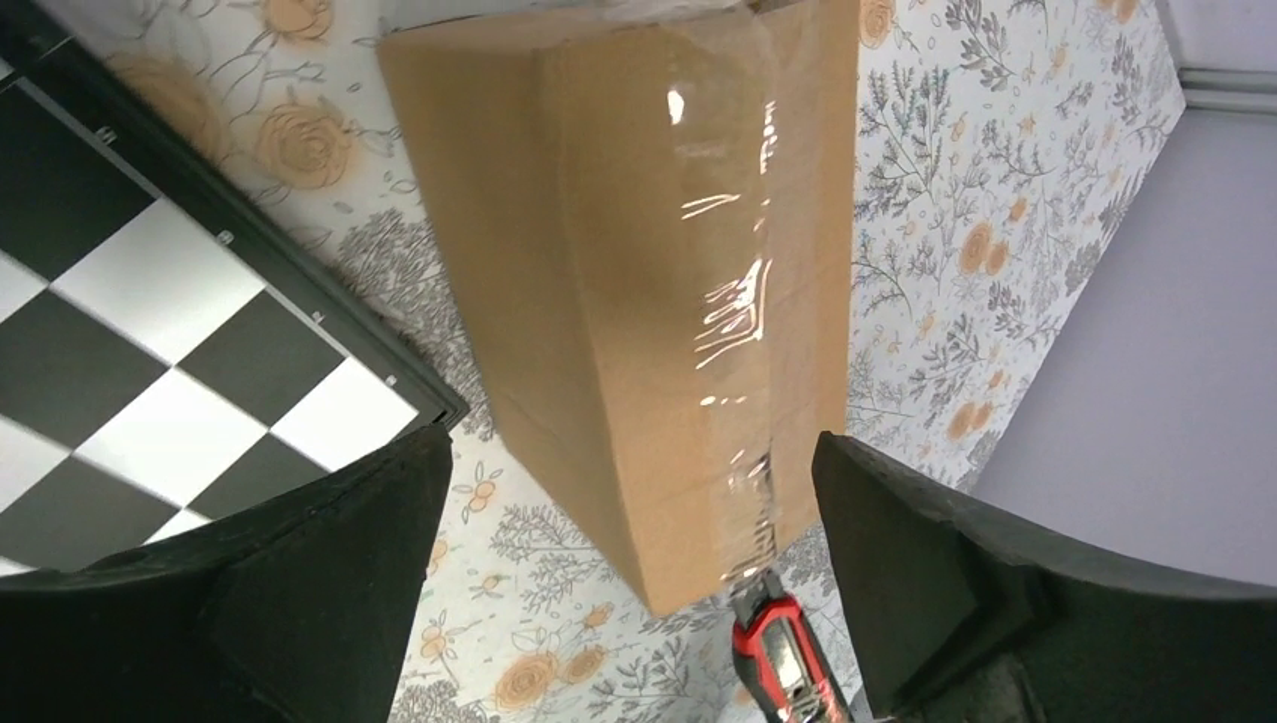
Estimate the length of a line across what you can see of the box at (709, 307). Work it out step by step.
Actual size ≈ 14.0 cm
Endpoints: (463, 317), (849, 302)
Size in pixels = sqrt((849 - 463)^2 + (317 - 302)^2) = 386 px
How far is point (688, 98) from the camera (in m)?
0.14
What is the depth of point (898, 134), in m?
0.38
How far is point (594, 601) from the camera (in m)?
0.39
